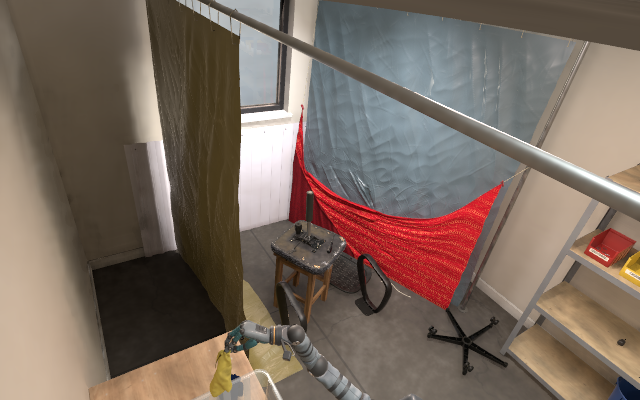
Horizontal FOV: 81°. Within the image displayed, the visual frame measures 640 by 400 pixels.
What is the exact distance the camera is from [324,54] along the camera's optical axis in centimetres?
82.7

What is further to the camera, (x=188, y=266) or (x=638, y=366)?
(x=188, y=266)

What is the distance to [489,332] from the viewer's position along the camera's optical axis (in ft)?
10.17

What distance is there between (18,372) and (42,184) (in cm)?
124.4

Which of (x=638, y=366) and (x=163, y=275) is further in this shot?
(x=163, y=275)

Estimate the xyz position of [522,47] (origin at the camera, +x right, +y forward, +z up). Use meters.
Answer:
(1.223, 2.259, 0.921)

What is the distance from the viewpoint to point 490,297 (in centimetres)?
343.6

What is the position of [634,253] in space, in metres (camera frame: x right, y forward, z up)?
(1.987, 2.362, -0.338)

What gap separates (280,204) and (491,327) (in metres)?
2.25

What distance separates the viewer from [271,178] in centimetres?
369.1

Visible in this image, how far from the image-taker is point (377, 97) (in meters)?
2.97

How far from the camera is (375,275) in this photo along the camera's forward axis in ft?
11.54

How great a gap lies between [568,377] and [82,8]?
4089 millimetres

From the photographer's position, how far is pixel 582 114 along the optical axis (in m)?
2.50

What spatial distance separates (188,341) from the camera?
8.962 ft

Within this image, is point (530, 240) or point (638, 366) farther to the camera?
point (530, 240)

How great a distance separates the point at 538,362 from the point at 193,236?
2.72m

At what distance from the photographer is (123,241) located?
127.13 inches

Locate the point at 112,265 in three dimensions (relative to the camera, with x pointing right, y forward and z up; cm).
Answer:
(-181.3, 326.7, -57.2)

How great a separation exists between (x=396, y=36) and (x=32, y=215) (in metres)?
2.42

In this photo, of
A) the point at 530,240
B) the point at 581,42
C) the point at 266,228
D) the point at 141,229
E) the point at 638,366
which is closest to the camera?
the point at 638,366

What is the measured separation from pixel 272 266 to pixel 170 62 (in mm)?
1978

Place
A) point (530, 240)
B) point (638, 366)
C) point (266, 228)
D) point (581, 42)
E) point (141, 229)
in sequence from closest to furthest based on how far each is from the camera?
point (638, 366), point (581, 42), point (530, 240), point (141, 229), point (266, 228)
